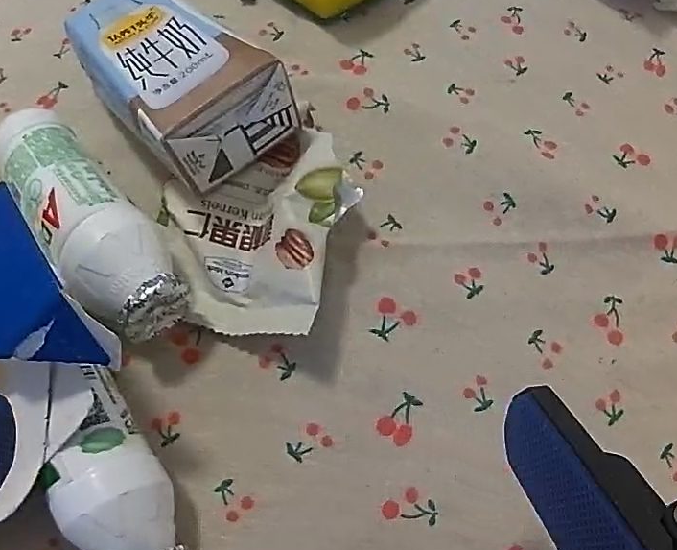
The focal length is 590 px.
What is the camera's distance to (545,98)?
0.244 metres

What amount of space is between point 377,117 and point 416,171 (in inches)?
1.16

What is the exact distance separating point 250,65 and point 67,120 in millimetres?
118

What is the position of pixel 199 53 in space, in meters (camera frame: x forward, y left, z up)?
(0.195, 0.048, 0.078)

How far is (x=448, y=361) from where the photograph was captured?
19.6 centimetres

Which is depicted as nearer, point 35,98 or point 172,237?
point 172,237

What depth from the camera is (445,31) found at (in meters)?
0.263

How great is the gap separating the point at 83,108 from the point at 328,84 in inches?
4.56

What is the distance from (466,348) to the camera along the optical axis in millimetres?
198

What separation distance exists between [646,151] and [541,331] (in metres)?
0.100

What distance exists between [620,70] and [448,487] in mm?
204

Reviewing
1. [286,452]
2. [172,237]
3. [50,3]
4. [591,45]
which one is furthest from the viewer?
[50,3]

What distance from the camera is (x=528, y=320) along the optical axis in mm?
201

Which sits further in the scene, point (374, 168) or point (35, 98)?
point (35, 98)

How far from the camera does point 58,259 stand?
18.1 cm

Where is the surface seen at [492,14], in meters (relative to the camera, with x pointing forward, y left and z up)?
(0.267, -0.080, 0.126)

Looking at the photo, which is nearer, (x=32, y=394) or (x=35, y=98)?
(x=32, y=394)

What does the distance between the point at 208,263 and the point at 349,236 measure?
0.171ft

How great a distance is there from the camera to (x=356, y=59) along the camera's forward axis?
255 millimetres

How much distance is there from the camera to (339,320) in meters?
0.202

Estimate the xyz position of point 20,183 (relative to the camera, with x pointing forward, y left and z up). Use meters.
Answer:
(0.193, 0.116, 0.032)

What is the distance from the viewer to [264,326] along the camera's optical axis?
7.33 inches

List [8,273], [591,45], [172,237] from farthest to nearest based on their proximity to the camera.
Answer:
[591,45], [172,237], [8,273]
